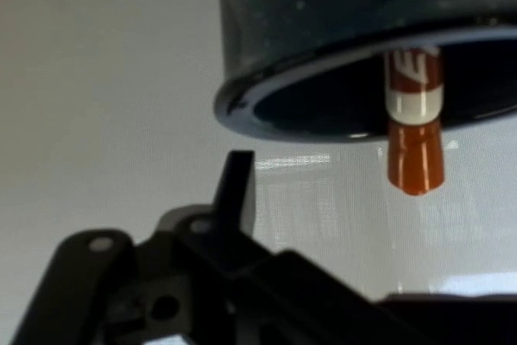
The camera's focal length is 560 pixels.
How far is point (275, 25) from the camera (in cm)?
10.9
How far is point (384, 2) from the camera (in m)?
0.096
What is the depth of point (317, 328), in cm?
8.0
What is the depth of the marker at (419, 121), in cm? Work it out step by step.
Physical size ≈ 1.5 cm
Endpoints: (389, 122), (440, 121)
Apparent size = sqrt((440 - 389)^2 + (122 - 121)^2) = 51 px
Distance = focal length * physical size / apparent size = 560 * 1.5 / 51 = 16.5 cm
